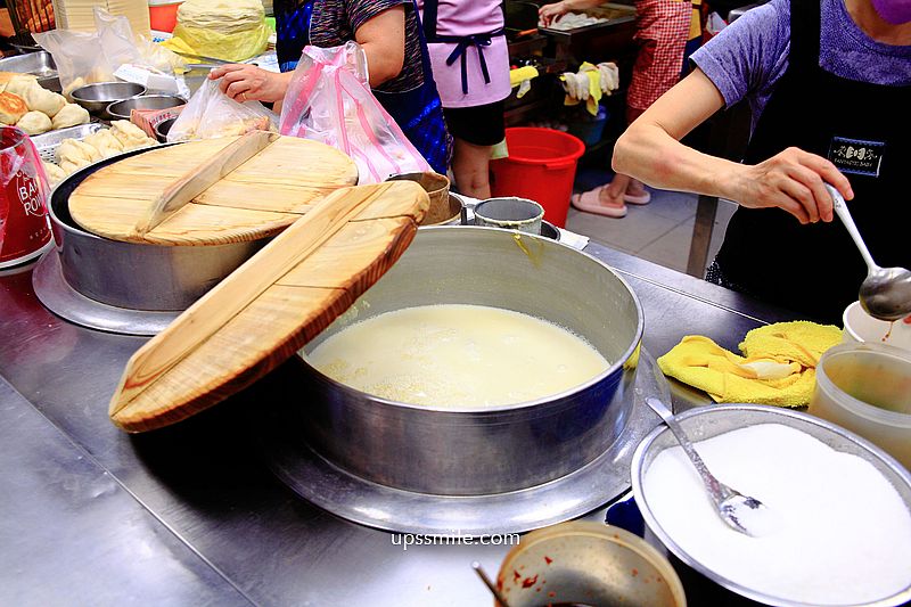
closest to cam between the round wooden lid at <220, 203> and the pot base ring at <460, 507>? -> The pot base ring
So how long's the round wooden lid at <220, 203>? Round it. -> 0.5m
Let me know the depth of the yellow cloth at <758, 366>. Round it. -> 1.3m
